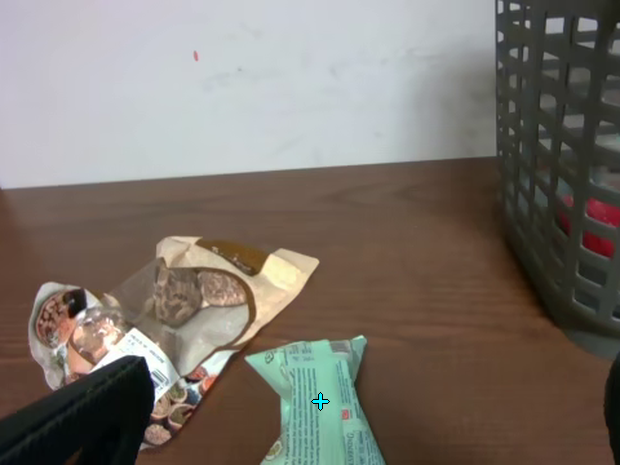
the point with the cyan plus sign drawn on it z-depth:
23.4 cm
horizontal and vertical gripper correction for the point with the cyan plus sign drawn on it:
1.6 cm left / 11.6 cm down
